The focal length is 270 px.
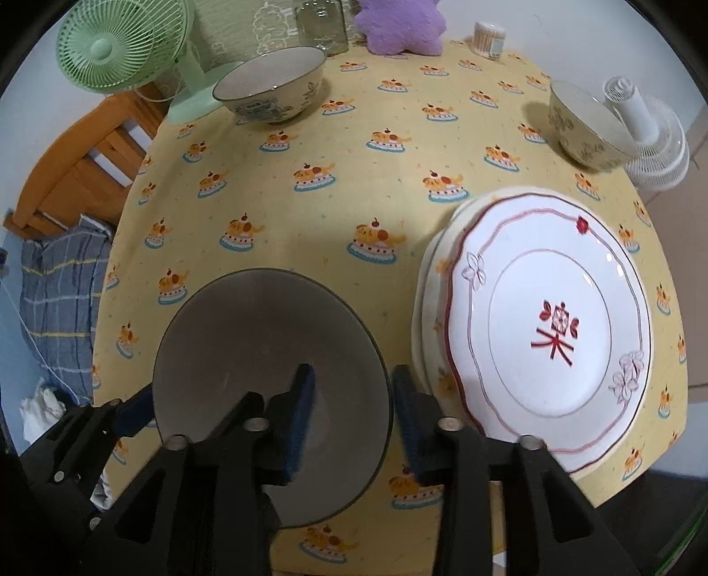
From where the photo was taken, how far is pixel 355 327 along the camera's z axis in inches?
4.50

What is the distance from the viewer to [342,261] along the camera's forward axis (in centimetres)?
20.0

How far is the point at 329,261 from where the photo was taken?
7.91 inches

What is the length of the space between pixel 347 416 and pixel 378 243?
12.8 cm

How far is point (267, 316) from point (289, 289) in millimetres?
22

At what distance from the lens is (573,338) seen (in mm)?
140

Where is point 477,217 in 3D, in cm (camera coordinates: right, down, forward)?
(7.5, -5.2, 14.6)

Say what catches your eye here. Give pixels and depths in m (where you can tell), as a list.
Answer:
- white fan (655, 137)
- purple plush (400, 27)
- swab tub (489, 39)
- plain grey bowl (248, 346): 0.143 m
- glass jar (320, 27)
- green fan (106, 48)

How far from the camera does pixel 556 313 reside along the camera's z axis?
5.75 inches

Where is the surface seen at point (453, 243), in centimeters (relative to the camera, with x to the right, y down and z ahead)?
(5.9, -3.5, 14.8)

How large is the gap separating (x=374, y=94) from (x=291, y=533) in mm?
443

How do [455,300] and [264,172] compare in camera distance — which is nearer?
[455,300]

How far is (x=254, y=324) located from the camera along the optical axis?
0.139 metres

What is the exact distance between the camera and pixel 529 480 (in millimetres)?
49

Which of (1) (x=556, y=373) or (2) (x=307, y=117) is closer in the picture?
(1) (x=556, y=373)

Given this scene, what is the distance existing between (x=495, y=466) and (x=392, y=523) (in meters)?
0.133

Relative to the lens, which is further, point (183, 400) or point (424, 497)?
point (424, 497)

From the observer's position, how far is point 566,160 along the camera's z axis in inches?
8.17
